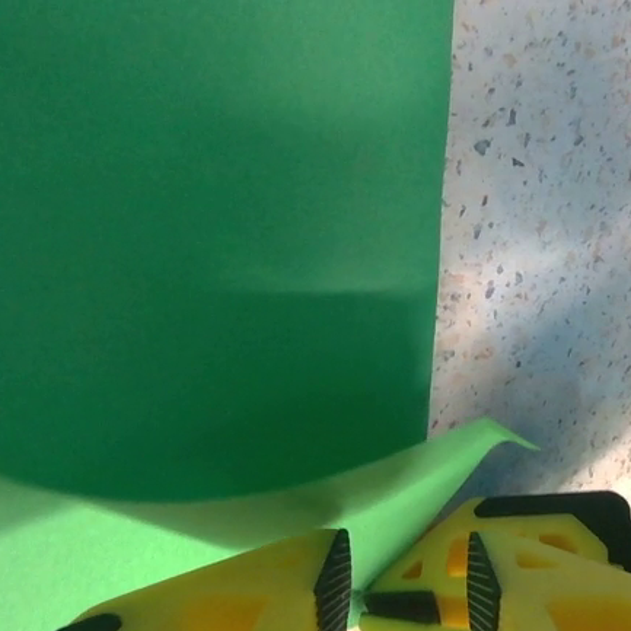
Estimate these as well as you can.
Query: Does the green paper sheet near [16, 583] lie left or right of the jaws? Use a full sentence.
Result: Horizontally, the green paper sheet near [16, 583] is offset from the gripper to the left.
